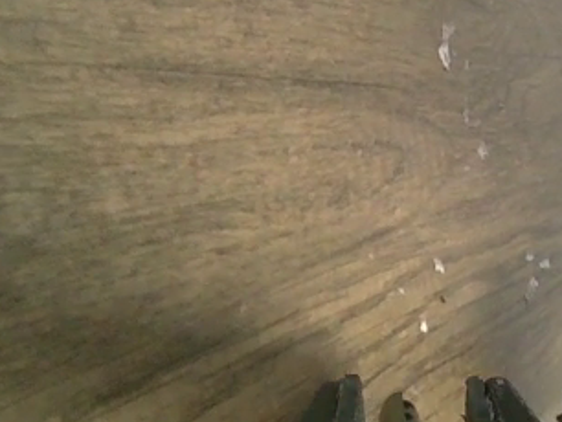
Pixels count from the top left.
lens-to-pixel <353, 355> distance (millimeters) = 210
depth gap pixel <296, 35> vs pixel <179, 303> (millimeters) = 41
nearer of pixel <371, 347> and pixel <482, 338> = pixel <371, 347>
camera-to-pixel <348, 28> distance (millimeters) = 229
